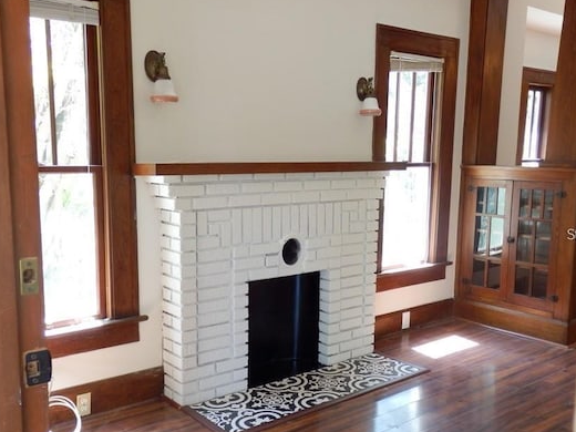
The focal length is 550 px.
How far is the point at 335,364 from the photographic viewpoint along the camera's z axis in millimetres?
3809

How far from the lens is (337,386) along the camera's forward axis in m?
3.46

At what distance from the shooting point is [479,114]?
15.9 feet

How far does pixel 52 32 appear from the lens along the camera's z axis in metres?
2.80

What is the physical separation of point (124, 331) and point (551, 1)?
5.10m

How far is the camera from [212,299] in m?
3.19

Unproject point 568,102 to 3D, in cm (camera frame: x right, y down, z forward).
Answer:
(216, -87, 432)

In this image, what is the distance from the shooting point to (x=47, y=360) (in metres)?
1.10

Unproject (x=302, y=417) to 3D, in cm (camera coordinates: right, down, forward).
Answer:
(8, 112, 306)

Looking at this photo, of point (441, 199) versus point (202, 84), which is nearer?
point (202, 84)

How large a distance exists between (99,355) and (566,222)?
136 inches

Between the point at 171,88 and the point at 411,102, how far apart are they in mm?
2269

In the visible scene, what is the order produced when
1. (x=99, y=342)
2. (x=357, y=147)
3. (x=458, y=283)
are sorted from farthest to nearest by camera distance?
(x=458, y=283) → (x=357, y=147) → (x=99, y=342)

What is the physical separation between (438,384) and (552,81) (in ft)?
15.1

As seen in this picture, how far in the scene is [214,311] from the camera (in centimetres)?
321

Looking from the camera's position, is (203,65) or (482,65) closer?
(203,65)

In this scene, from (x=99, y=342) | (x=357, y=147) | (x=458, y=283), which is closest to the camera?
(x=99, y=342)

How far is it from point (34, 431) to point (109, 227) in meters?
2.01

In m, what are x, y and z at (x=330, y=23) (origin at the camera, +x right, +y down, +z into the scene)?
(0.29, -1.32, 3.85)

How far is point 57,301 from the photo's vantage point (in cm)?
294

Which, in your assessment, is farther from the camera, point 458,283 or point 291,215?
point 458,283

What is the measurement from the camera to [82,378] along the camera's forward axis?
2.97m

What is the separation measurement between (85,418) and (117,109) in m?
1.69
